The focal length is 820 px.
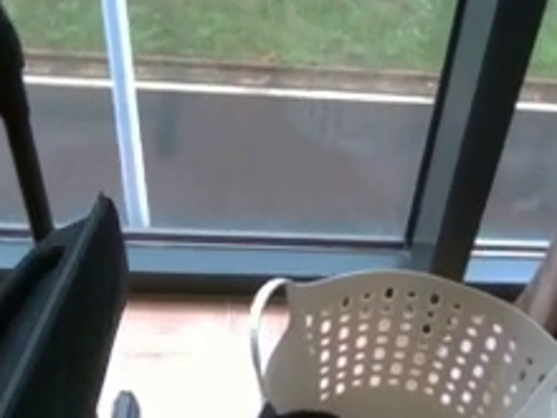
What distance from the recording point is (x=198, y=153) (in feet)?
4.75

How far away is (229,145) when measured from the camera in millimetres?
1439

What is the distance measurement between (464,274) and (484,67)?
1.483 ft

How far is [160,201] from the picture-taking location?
1.52 m

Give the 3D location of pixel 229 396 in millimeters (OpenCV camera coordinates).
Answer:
(-79, 311, 1351)

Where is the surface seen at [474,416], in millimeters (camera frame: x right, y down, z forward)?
(314, 332, 1263)

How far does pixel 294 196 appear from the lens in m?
1.53

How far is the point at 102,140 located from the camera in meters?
1.42

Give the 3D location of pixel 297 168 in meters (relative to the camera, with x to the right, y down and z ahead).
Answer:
(0.038, -0.070, 1.486)

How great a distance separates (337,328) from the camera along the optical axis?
122.6 cm

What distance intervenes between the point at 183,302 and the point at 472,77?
655mm

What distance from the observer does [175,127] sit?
1.40m

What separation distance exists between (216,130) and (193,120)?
0.144 feet

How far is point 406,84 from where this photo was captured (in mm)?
1366

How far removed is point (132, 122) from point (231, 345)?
0.41 meters

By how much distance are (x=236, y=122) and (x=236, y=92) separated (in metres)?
0.06

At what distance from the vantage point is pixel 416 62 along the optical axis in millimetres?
1334

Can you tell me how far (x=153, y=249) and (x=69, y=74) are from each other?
37.5 cm
